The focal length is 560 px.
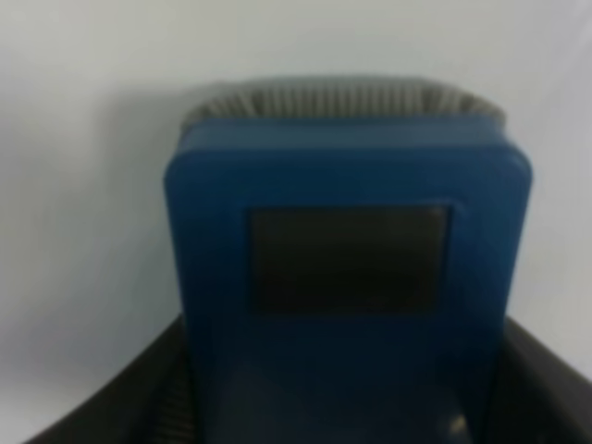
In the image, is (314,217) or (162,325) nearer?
(314,217)

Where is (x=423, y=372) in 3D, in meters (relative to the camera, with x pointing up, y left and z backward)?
(-0.026, -0.022, -0.100)

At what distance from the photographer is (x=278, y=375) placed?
0.328 feet

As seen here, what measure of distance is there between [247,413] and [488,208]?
0.186 ft

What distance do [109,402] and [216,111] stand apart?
0.179 feet

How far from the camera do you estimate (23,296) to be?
0.122m

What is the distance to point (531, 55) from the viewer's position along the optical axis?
0.103m

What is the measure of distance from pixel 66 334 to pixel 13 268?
0.019m

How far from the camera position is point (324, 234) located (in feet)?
0.287

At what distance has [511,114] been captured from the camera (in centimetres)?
10.7

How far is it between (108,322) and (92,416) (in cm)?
5.2

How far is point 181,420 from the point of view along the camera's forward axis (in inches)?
3.80

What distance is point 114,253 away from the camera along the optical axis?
11.9 cm

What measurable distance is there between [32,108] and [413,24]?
7.1 cm

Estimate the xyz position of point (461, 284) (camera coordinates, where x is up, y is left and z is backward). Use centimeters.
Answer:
(-1.0, -2.6, -9.1)

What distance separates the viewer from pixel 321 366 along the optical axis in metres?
0.099

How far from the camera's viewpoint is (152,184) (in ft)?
0.370

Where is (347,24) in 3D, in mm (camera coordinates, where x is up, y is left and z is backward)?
(36, -8, -101)

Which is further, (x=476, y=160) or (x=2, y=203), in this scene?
(x=2, y=203)

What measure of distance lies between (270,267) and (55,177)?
0.166 ft
